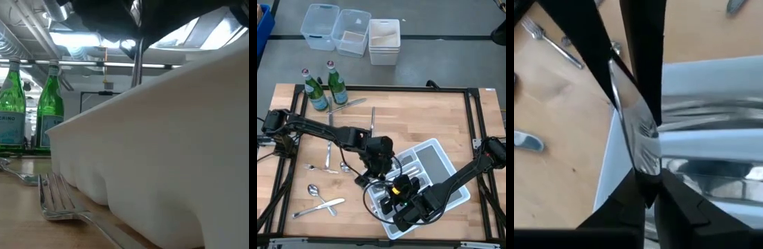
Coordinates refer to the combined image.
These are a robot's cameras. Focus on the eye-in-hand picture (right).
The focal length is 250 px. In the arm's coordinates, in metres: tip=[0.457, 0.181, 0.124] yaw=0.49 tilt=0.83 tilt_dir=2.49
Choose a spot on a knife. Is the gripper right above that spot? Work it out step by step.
Knife: pixel (631, 113)
Where the gripper would land: (651, 177)
Error right in the picture ≈ 0.004 m
Error up in the picture ≈ 0.016 m
Picture right, in the arm's axes = (cos(yaw), sin(yaw)) = (cos(0.49), sin(0.49)) = (0.882, 0.471)
Picture up, in the arm's axes = (-sin(yaw), cos(yaw)) = (-0.471, 0.882)
Move = error right × picture right + error up × picture up = 0.004 × (0.882, 0.471) + 0.016 × (-0.471, 0.882) = (-0.004, 0.016) m
Goal = tip + move = (0.457, 0.181) + (-0.004, 0.016) = (0.453, 0.197) m
Distance to move = √((-0.004)² + 0.016²) = 0.016 m
Lined up (within 0.02 m)? 0.016 < 0.02, so yes
